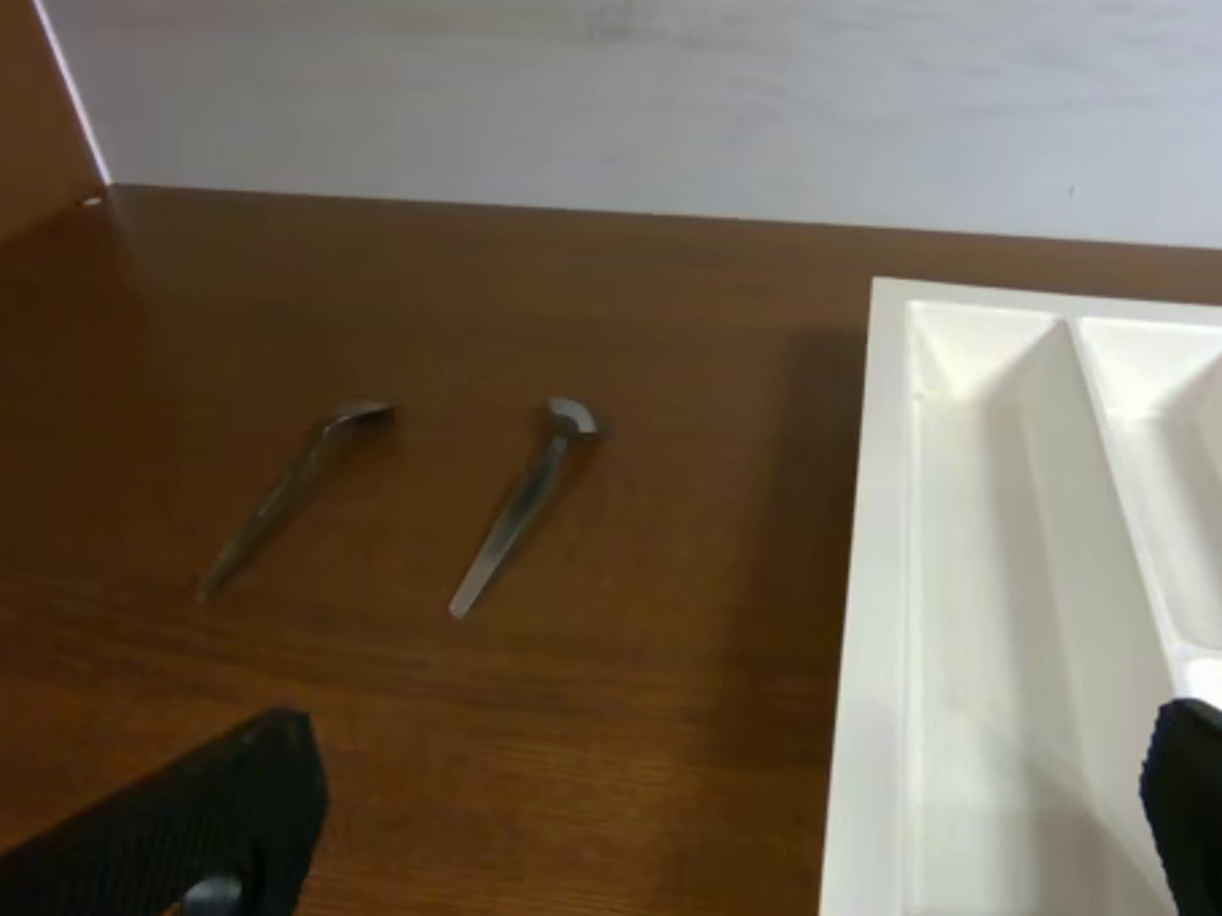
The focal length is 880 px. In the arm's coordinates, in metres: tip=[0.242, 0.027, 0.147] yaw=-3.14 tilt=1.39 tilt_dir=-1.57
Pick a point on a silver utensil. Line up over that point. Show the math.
Silver utensil: pixel (358, 412)
Where the gripper would land: below the picture
Offset right in the picture ≈ -0.182 m
Offset up in the picture ≈ 0.286 m
Picture right, in the arm's axes = (cos(yaw), sin(yaw)) = (cos(-3.14), sin(-3.14)) = (-1.000, -0.002)
Picture up, in the arm's axes = (-sin(yaw), cos(yaw)) = (0.002, -1.000)
Move = offset right * picture right + offset up * picture up = -0.182 * (-1.000, -0.002) + 0.286 * (0.002, -1.000) = (0.183, -0.286) m
Goal = tip + move = (0.242, 0.027) + (0.183, -0.286) = (0.425, -0.259) m
Distance to move = sqrt(0.183^2 + (-0.286)^2) = 0.340 m
Lined up before the move (within 0.02 m)? 0.340 >= 0.02, so no
